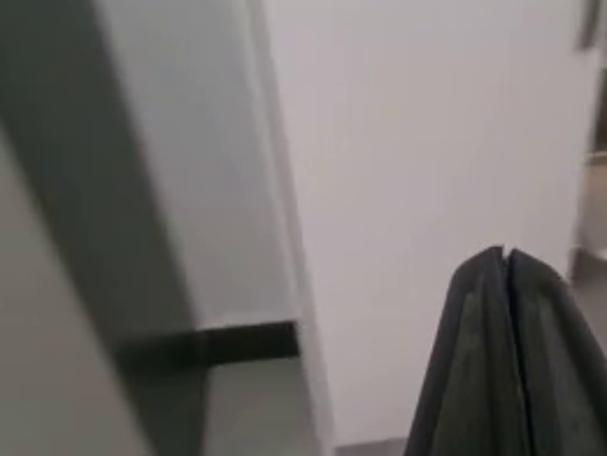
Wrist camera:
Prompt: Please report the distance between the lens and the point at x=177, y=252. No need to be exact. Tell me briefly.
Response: The range from the camera to the point at x=177, y=252 is 117 cm.

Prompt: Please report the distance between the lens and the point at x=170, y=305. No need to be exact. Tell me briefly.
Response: The range from the camera to the point at x=170, y=305 is 110 cm.

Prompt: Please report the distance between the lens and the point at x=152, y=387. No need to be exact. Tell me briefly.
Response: The range from the camera to the point at x=152, y=387 is 97 cm.

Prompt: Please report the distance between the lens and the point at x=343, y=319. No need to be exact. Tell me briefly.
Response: The range from the camera to the point at x=343, y=319 is 83 cm.

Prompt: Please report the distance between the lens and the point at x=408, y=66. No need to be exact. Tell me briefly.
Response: The range from the camera to the point at x=408, y=66 is 63 cm.

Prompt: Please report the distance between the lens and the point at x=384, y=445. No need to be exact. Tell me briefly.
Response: The range from the camera to the point at x=384, y=445 is 110 cm.

